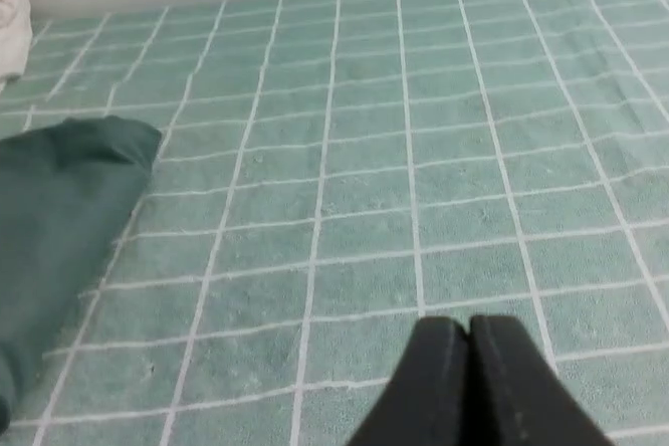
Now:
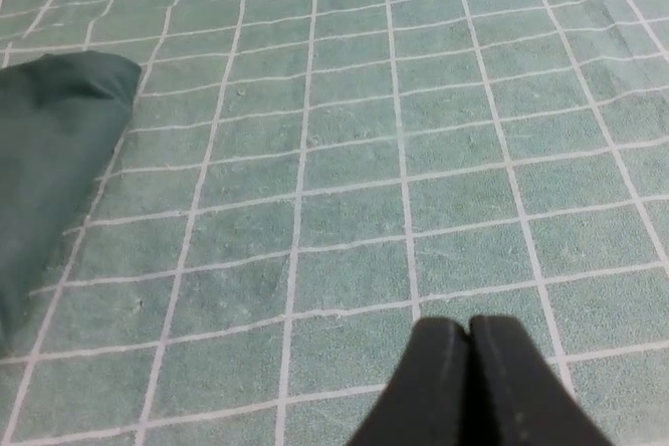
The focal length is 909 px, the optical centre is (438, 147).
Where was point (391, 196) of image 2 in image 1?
[404, 267]
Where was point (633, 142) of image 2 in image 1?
[645, 220]
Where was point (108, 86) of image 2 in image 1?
[129, 151]
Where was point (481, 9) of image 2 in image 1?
[496, 83]
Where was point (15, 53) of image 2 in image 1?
[37, 115]
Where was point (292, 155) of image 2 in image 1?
[307, 223]
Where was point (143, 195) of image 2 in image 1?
[158, 260]
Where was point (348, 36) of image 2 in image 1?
[364, 107]
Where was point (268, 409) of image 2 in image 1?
out of view
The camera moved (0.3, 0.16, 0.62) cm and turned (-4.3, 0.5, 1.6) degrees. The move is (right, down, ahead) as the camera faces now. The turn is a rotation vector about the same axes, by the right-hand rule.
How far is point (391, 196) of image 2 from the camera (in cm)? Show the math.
Same point in image 1: (404, 267)
Lens distortion: small
With the camera's turn undone = (404, 267) rotated by (4.3, -0.5, -1.6) degrees = (399, 199)
Shift in x = 399 − 391 = 8 px, too small to triangulate
Estimated depth ≈ 40.6 cm
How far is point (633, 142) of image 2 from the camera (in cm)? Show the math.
Same point in image 1: (645, 220)
Lens distortion: small
With the camera's turn undone = (645, 220) rotated by (4.3, -0.5, -1.6) degrees = (637, 146)
Shift in x = 637 − 633 = 4 px, too small to triangulate
Estimated depth ≈ 41.8 cm
